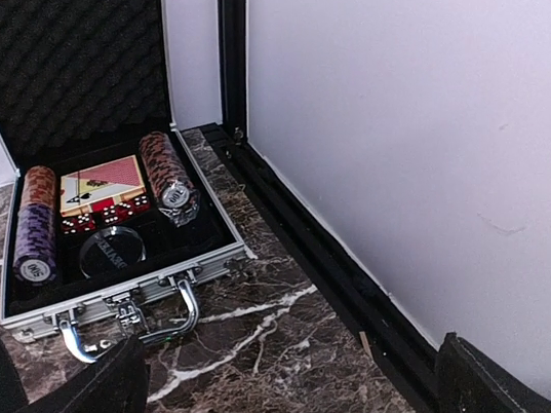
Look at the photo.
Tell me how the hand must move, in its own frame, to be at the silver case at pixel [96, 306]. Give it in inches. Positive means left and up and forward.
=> (+5.6, -3.4, +3.8)
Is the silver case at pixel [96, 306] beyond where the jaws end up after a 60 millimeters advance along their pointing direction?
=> yes
